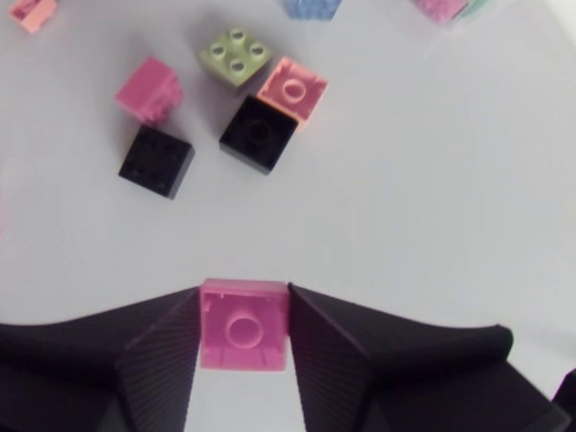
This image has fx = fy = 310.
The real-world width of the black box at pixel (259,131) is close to 1.2 in.
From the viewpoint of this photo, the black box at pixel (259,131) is 6.3 in away.
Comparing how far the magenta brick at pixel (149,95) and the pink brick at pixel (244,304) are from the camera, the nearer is the pink brick.
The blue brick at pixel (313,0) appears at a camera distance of 6.5 in.
